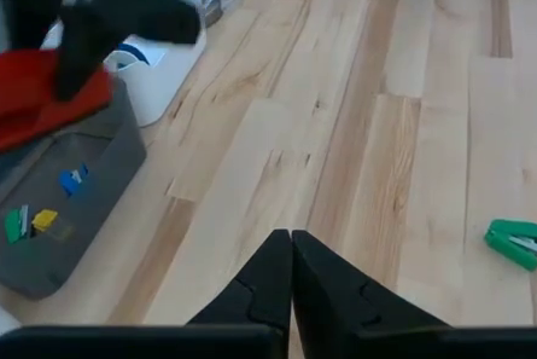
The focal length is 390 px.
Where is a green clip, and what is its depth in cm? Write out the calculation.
Position in the image: (517, 238)
Opposite edges: (508, 257), (526, 223)
Size in pixels = sqrt((526 - 508)^2 + (257 - 223)^2) = 38 px
True size ≈ 2.8 cm
Depth = focal length * true size / size in pixels = 390 * 2.8 / 38 = 28.7 cm
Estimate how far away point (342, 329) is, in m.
0.063
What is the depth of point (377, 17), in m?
0.503
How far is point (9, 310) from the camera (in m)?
0.317
